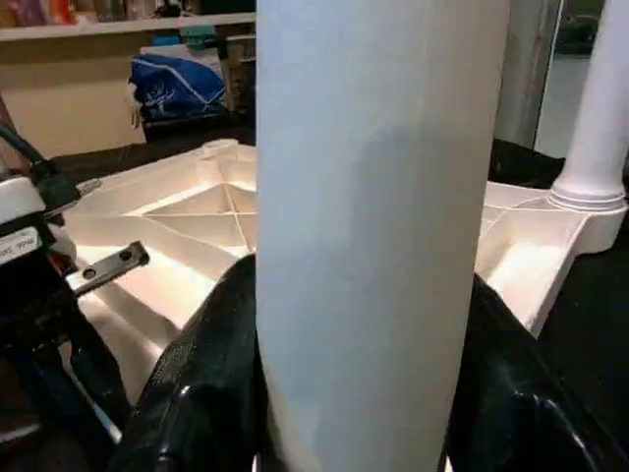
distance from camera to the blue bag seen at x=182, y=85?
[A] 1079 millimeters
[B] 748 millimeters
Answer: A
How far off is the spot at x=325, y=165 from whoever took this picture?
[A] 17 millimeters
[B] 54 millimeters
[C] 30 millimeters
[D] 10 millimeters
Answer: B
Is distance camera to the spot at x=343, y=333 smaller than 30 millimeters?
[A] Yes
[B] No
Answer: B
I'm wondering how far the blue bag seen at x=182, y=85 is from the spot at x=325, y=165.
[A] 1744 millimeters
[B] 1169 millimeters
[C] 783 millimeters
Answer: B
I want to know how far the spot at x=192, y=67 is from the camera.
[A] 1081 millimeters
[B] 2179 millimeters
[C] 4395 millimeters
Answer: A
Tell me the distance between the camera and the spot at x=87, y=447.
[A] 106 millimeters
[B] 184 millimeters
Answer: B
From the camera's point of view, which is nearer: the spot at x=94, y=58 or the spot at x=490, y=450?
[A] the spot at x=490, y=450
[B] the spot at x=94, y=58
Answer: A
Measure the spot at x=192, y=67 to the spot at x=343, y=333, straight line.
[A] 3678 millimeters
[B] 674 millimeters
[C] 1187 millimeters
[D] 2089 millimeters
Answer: C
